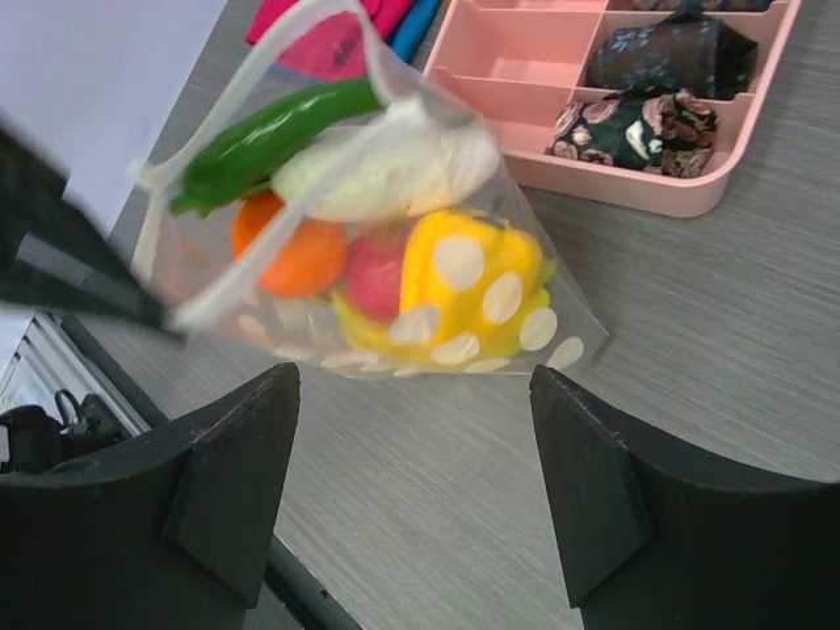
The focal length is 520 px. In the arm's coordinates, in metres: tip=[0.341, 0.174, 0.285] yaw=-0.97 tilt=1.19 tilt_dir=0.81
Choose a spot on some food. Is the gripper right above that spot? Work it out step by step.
Food: pixel (234, 167)
Spot straight below the gripper: (581, 424)
Gap right in the picture ≈ -0.092 m
Gap up in the picture ≈ 0.097 m
Picture right, in the arm's axes = (cos(yaw), sin(yaw)) = (cos(-0.97), sin(-0.97)) = (0.565, -0.825)
Picture up, in the arm's axes = (-sin(yaw), cos(yaw)) = (0.825, 0.565)
Move = gap right · picture right + gap up · picture up = -0.092 · (0.565, -0.825) + 0.097 · (0.825, 0.565) = (0.028, 0.131) m
Goal = tip + move = (0.341, 0.174) + (0.028, 0.131) = (0.369, 0.305) m
Distance to move = √(0.028² + 0.131²) = 0.134 m
Lined up (within 0.02 m)? 0.134 ≥ 0.02, so no
